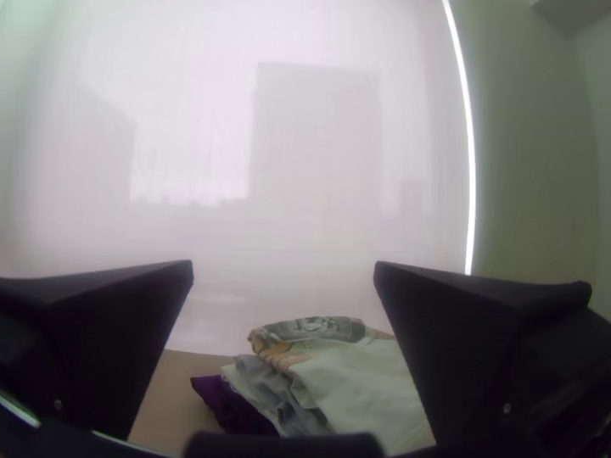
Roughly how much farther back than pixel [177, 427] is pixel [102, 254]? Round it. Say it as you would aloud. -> thirty-one centimetres
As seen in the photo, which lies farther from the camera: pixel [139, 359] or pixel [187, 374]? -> pixel [187, 374]
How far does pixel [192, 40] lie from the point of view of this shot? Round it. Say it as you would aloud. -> sixty centimetres
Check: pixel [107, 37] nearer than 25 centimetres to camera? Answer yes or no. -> no
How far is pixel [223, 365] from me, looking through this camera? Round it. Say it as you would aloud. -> fifty centimetres
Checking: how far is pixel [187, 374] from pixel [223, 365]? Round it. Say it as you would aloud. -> eight centimetres
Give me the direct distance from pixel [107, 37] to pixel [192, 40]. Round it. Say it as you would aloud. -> twenty-nine centimetres
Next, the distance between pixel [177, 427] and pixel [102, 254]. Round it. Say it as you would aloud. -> fifty-one centimetres
